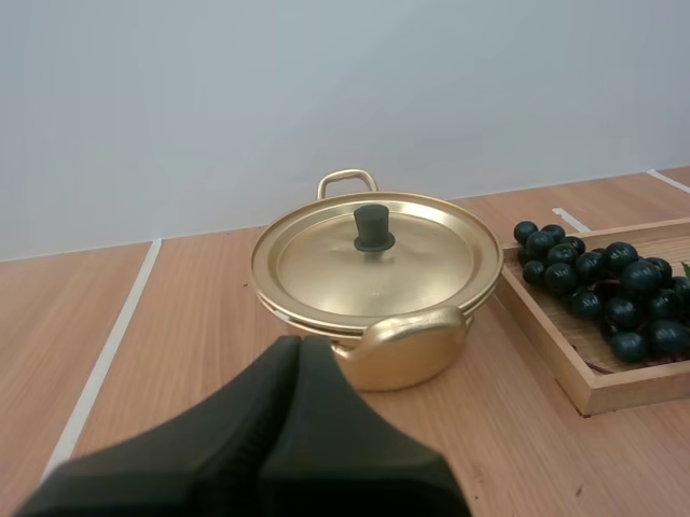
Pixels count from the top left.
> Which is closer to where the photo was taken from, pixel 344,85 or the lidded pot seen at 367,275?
the lidded pot seen at 367,275
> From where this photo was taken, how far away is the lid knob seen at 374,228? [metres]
0.272 m
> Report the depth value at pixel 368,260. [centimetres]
27.0 cm
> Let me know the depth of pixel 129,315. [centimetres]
36.8 cm
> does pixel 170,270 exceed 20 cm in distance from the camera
yes
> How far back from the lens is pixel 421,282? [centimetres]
25.4 cm
